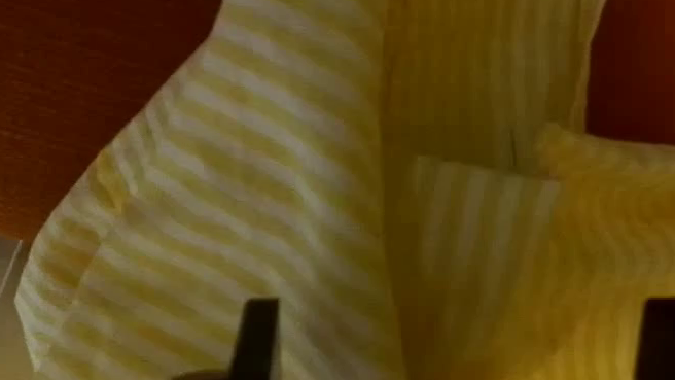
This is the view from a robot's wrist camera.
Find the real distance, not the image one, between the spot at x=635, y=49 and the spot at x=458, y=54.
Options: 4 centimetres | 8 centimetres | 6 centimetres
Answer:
8 centimetres
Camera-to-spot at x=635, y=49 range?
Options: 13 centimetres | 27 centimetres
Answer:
27 centimetres
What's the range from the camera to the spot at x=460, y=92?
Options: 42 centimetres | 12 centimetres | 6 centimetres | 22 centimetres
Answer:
22 centimetres
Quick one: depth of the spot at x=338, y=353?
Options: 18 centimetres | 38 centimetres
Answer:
18 centimetres
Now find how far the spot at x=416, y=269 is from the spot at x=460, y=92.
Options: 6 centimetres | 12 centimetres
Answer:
6 centimetres
